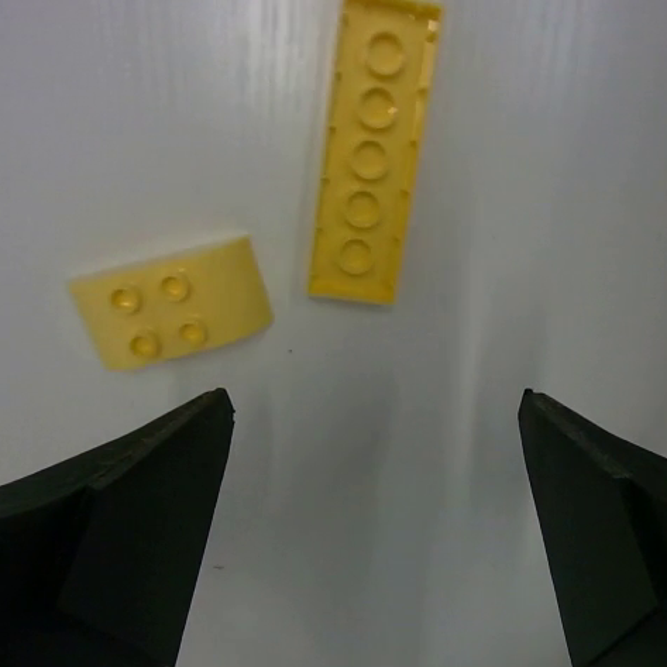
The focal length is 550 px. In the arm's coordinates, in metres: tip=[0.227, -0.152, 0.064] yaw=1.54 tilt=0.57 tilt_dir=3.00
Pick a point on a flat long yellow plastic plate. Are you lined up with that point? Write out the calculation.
Flat long yellow plastic plate: at (372, 155)
Going straight down, the gripper lands at: (367, 338)
Gap right in the image ~ 0.003 m
Gap up in the image ~ 0.065 m
Image right, in the arm's axes = (cos(yaw), sin(yaw)) = (cos(1.54), sin(1.54)) = (0.031, 1.000)
Image up, in the arm's axes = (-sin(yaw), cos(yaw)) = (-1.000, 0.031)
Move = gap right * image right + gap up * image up = 0.003 * (0.031, 1.000) + 0.065 * (-1.000, 0.031) = (-0.065, 0.005) m
Goal = tip + move = (0.227, -0.152) + (-0.065, 0.005) = (0.162, -0.147) m
Distance to move = sqrt((-0.065)**2 + 0.005**2) = 0.065 m
Lined up (within 0.02 m)? 0.065 >= 0.02, so no
